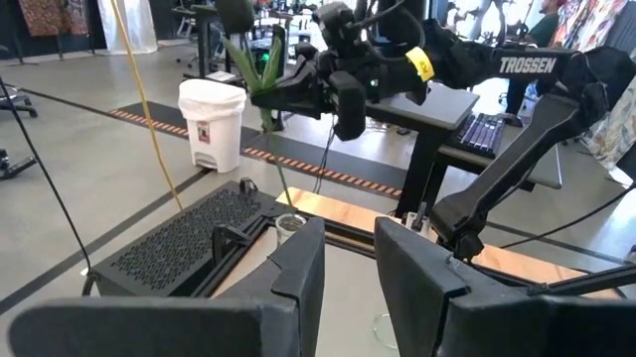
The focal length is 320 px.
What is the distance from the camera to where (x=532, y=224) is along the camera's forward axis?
242.0 centimetres

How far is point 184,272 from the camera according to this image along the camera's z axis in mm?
900

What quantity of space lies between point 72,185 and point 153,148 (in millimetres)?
692

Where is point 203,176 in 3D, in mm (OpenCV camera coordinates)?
(-869, -41, 2378)

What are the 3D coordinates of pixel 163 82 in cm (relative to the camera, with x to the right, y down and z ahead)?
(-202.5, -127.5, 412.0)

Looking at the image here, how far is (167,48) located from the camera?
551.0 cm

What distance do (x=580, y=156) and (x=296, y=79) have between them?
4.632m

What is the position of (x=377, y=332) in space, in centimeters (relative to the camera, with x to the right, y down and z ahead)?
(8.6, 23.2, 49.1)

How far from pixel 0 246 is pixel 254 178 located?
4.685 ft

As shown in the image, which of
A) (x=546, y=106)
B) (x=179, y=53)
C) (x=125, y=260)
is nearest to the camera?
(x=546, y=106)

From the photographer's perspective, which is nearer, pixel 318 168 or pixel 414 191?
pixel 414 191

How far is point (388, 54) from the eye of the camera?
1.214 ft

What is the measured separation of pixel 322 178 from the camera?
2.544 m

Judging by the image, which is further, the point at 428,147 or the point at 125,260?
the point at 428,147

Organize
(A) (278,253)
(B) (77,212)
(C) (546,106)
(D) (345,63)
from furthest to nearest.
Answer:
(B) (77,212)
(C) (546,106)
(D) (345,63)
(A) (278,253)

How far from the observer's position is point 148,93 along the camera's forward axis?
3.700m

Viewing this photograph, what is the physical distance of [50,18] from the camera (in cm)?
404.8

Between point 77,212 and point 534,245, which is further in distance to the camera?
point 534,245

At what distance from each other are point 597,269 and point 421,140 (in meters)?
1.899

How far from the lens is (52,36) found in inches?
163.19

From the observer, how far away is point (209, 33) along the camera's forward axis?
3.932 metres

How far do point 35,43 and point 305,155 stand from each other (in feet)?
12.937

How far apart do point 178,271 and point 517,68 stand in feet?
2.973
